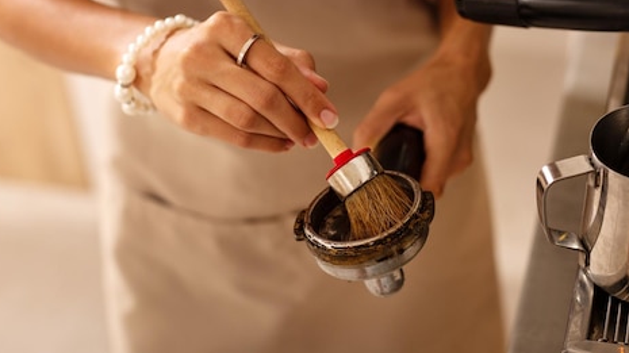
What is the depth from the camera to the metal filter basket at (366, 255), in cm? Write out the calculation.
Edge pixels: (315, 197), (419, 252)
Real size across the view ≈ 7.6 cm
Size in pixels = sqrt((419 - 315)^2 + (252 - 197)^2) = 118 px
Focal length ≈ 1010 px
Depth = focal length * real size / size in pixels = 1010 * 7.6 / 118 = 65.1 cm
